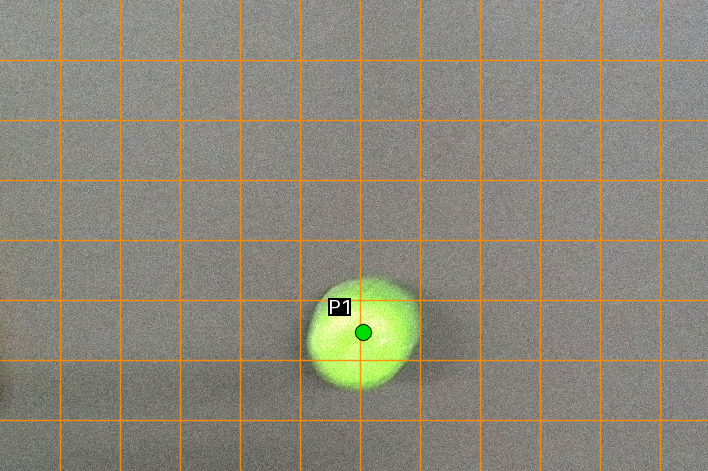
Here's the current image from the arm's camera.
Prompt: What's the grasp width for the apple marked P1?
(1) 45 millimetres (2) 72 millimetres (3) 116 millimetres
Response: 2

